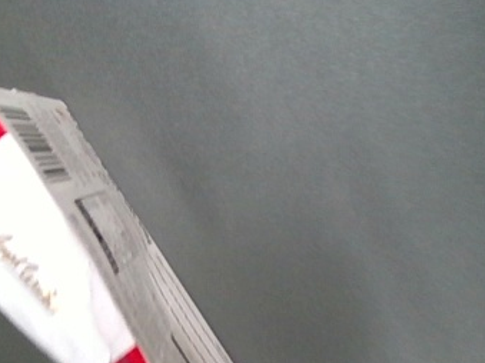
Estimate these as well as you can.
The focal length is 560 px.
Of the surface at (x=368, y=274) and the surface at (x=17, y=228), the surface at (x=368, y=274) is lower.
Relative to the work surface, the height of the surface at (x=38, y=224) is 3.3 inches.
